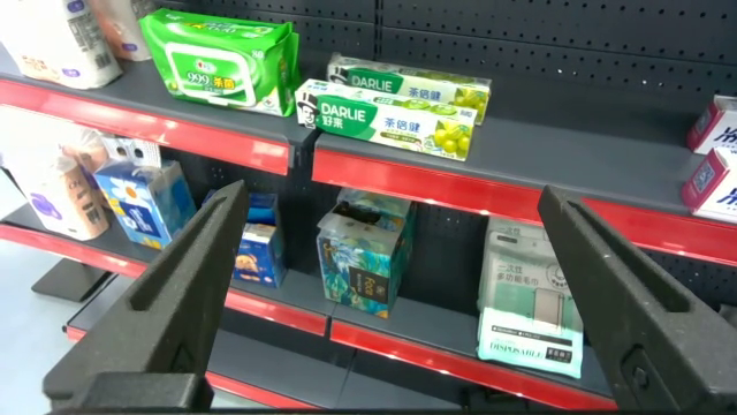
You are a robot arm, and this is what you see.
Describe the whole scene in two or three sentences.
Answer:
Dark store-style shelves with red front edges hold packaged goods, including a green pack of wipes, Darlie boxes and several blue or teal packages. Two dark gripper fingers reach in from the lower left and lower right. A black perforated panel forms the back of the shelving.
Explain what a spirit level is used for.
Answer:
A spirit level is used to check whether a surface is perfectly horizontal or vertical.
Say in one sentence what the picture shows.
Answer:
The picture shows a gripper in front of dark, red-edged shelves stocked with packaged household goods.
Next, the distance between the teal box at (367, 254) and the white pack at (530, 301). Use a full sentence.
Answer:
The teal box at (367, 254) and the white pack at (530, 301) are 30.5 centimetres apart.
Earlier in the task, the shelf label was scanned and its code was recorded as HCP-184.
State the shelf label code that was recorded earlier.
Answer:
HCP-184
So which is further, the spot at pixel (175, 70) or the spot at pixel (551, 63)? Use a full sentence.
Answer:
Out of the spot at pixel (175, 70) and the spot at pixel (551, 63), the one further from the camera is the spot at pixel (551, 63).
Which of the teal box at (367, 254) and the spot at pixel (138, 150) is the camera farther from? Use a full sentence.
Answer:
Between the teal box at (367, 254) and the spot at pixel (138, 150), the more distant from the lens is the spot at pixel (138, 150).
Roughly how far is the spot at pixel (551, 63) from the spot at pixel (175, 70) in the actual scene? Use a full sentence.
Answer:
The segment joining the spot at pixel (551, 63) and the spot at pixel (175, 70) has a length of 53.6 centimetres.
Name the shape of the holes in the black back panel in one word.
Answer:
Round
